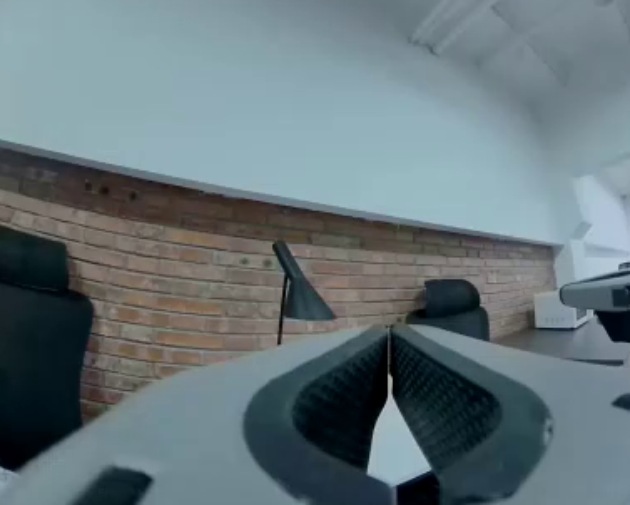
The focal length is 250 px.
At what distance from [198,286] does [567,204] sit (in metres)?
2.737

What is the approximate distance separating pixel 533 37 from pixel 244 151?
2.494 metres

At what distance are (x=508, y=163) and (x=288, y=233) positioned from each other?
1.663 meters

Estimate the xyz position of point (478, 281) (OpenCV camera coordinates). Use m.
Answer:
(0.970, 0.216, 1.322)

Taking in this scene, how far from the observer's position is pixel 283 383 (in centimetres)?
7.7

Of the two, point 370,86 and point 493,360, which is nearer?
point 493,360

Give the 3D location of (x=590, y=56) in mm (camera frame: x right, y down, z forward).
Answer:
(2515, -1789, 949)

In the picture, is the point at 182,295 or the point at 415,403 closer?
the point at 415,403

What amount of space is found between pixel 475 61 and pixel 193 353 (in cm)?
281.7

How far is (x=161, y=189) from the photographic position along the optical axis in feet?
3.033

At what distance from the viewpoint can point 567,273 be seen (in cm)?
151.8

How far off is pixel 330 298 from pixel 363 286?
0.162m

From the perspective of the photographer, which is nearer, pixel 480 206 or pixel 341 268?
pixel 341 268

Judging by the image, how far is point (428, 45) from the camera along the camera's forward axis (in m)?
1.321

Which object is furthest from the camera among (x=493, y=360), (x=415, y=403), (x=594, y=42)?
(x=594, y=42)

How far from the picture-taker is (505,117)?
1509mm

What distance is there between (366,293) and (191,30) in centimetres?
142.3

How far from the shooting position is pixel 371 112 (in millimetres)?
1085

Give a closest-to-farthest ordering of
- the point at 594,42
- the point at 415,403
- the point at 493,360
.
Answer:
the point at 493,360, the point at 415,403, the point at 594,42

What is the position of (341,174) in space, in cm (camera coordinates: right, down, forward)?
(10.2, -31.8, 99.7)

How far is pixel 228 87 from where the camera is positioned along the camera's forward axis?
2.916 feet

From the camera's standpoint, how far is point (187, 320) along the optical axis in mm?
905

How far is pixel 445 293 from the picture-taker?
3.554ft
